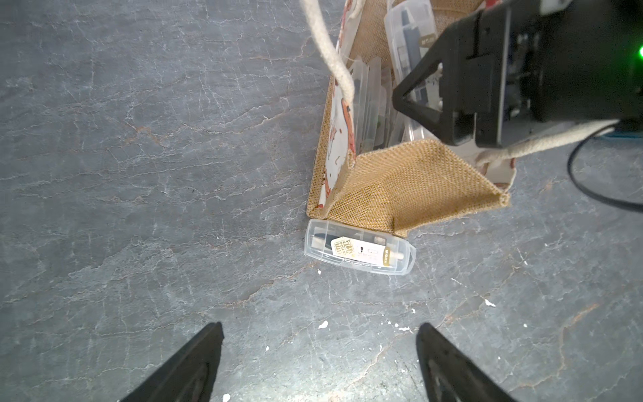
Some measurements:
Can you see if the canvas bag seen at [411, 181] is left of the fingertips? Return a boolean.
False
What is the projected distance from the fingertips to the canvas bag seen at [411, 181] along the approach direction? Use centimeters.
Close to 13.7 centimeters.
